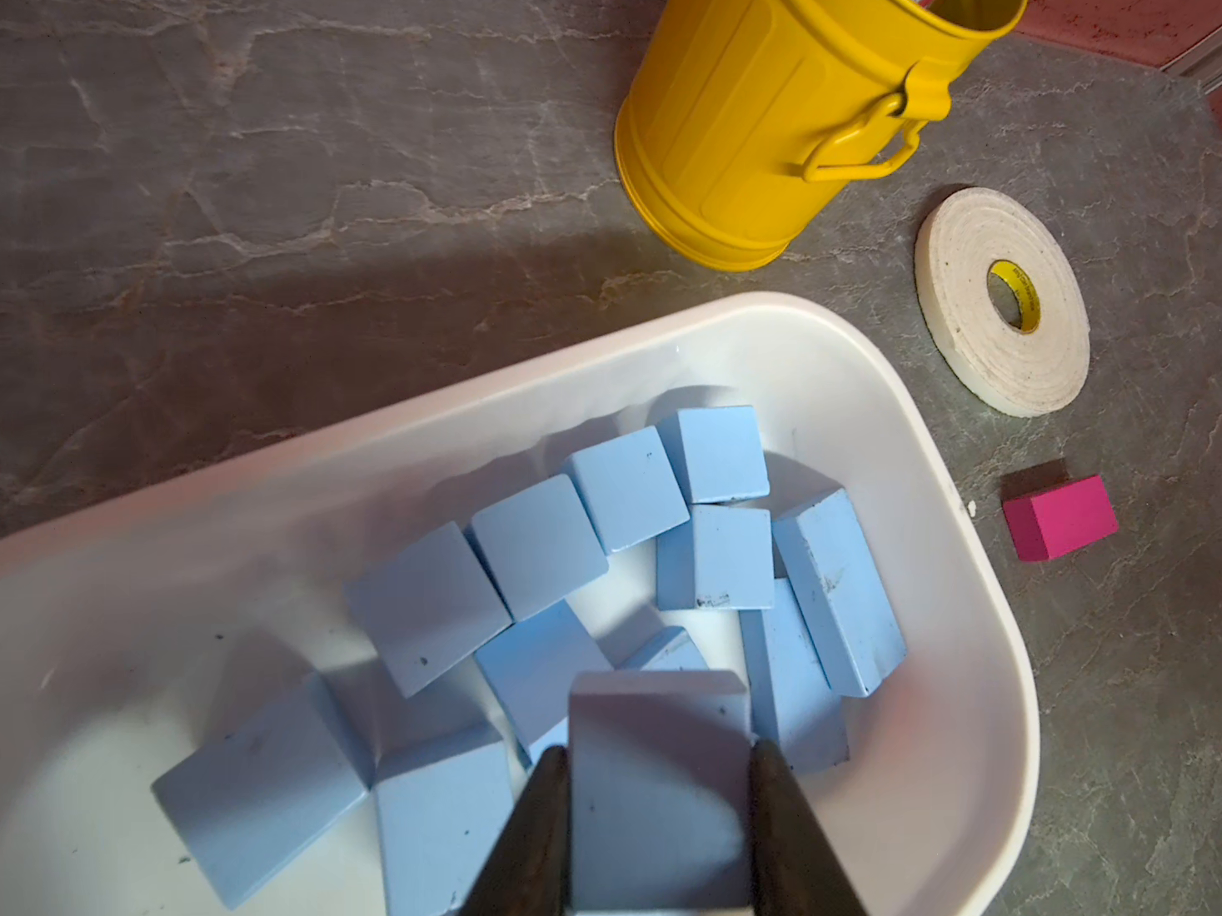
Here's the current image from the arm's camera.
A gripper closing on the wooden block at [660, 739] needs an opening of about 2.6 cm.
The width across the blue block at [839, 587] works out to 3.0 cm.
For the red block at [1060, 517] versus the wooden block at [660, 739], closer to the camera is the wooden block.
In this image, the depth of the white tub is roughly 11.9 cm.
